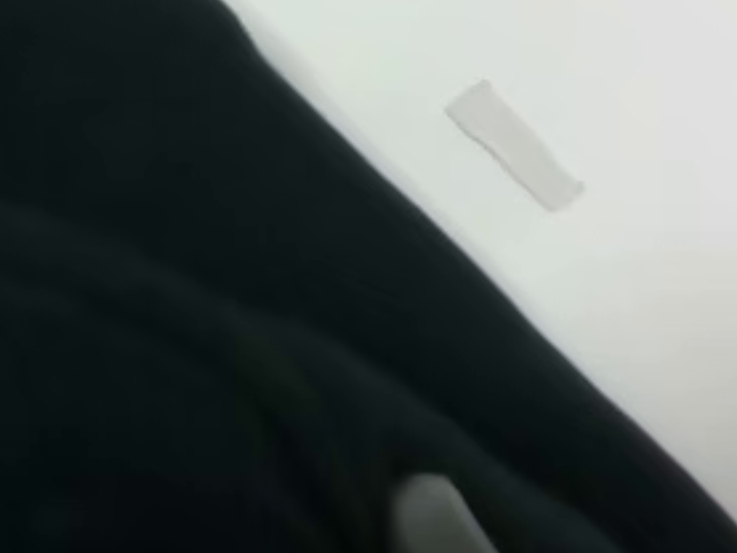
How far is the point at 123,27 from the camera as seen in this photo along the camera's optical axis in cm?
30.2

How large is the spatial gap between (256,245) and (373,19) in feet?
0.202

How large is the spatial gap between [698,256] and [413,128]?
0.062 meters

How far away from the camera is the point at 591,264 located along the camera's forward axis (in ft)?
1.057

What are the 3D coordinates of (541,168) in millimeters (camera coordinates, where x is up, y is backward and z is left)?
(22, -326, -34)

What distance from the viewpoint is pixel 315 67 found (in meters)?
0.319

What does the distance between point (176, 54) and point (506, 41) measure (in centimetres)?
7.1

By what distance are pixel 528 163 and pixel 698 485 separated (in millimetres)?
70

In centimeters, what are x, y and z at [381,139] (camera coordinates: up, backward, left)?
(2.7, -31.8, -0.3)

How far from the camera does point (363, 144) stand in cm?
31.6

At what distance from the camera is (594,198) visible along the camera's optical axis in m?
0.327

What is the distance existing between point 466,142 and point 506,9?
0.032m

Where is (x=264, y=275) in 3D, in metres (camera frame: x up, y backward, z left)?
(0.000, -0.289, 0.019)

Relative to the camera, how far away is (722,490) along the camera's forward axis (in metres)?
0.314

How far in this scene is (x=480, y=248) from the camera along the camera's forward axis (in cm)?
31.6

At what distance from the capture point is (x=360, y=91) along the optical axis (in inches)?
12.59

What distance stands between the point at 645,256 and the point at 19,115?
0.126m

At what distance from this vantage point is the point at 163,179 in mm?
291
